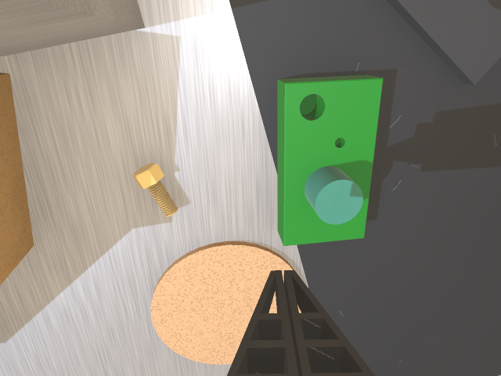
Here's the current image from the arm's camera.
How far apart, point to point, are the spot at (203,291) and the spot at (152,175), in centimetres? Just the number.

8.4

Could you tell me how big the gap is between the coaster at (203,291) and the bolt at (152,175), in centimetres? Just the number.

3.0

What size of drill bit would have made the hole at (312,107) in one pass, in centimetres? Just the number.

1.2

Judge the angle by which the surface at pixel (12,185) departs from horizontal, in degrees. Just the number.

90

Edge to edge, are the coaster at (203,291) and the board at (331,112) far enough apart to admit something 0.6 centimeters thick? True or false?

true

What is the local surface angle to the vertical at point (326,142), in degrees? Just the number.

90

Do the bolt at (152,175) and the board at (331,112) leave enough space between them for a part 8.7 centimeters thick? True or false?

false

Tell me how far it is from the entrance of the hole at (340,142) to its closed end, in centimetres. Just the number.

0.5

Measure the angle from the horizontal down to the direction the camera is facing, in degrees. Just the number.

66

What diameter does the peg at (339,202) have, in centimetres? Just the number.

2.3

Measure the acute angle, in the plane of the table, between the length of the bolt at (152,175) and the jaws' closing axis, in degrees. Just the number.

66

